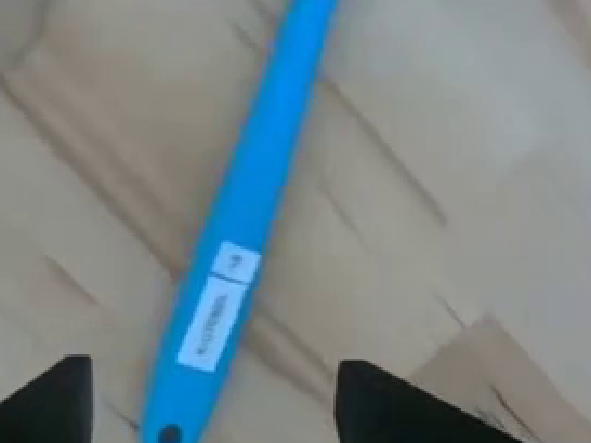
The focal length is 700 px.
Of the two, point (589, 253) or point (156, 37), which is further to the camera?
point (589, 253)

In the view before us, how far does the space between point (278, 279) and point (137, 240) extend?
0.045 m

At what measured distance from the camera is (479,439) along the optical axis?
8.1cm

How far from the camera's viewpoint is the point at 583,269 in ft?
0.782

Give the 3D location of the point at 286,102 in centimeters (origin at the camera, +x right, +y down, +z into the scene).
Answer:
(-0.3, -3.2, 19.9)

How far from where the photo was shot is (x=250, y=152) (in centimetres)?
20.1

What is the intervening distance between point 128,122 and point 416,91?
0.276ft

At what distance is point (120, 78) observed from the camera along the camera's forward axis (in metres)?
0.203

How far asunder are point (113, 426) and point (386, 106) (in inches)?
5.20

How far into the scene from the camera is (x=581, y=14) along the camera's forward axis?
22.2 cm

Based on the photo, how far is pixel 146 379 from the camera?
22.3 centimetres

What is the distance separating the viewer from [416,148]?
8.74 inches

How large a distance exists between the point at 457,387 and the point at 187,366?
89mm

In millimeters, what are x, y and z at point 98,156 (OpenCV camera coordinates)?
(-59, -20, 206)

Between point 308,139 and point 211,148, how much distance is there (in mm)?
29

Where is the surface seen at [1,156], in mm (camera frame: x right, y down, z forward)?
(-88, -20, 201)

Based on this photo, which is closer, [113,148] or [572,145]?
[113,148]

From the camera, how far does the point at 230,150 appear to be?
213mm

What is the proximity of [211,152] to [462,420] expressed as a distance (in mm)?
139

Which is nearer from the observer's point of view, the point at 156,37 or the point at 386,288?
the point at 156,37

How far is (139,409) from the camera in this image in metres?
0.224
